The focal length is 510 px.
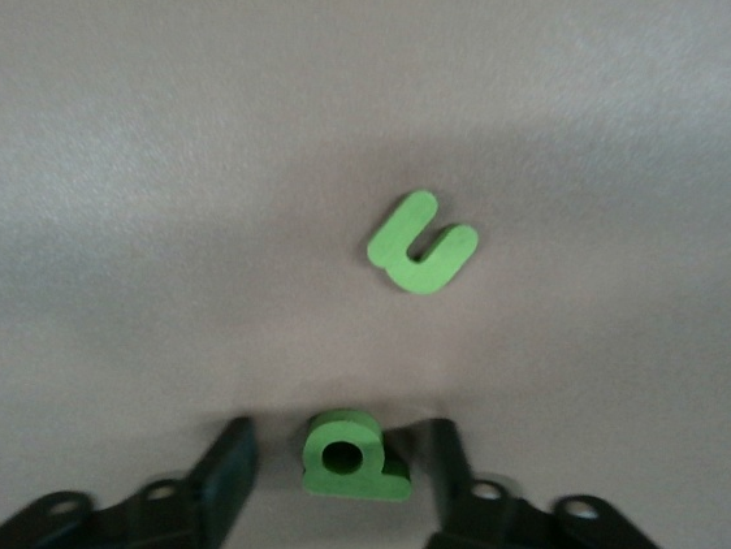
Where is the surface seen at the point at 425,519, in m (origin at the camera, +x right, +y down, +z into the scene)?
(0.019, 0.076, 0.156)

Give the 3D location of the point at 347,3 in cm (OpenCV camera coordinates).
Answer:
(-0.5, -7.1, 13.1)

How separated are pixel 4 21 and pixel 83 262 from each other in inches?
2.59

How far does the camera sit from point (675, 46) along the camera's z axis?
13.2cm

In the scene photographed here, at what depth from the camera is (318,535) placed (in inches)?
6.19

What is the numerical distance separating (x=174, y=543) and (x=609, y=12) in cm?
15.8

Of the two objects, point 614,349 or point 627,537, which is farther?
point 614,349

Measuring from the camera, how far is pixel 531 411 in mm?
149

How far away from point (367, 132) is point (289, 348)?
2.56 inches

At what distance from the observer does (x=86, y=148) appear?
0.453 ft

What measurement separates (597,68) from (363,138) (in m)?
0.066

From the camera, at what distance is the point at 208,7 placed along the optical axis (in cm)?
13.2

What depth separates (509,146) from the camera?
13.7 centimetres

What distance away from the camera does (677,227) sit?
14.0 cm

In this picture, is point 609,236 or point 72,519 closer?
point 72,519

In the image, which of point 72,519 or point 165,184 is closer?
point 72,519

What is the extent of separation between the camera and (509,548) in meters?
0.101

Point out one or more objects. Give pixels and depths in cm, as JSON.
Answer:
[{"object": "small green foam letter", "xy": [349, 454], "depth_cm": 15.1}]
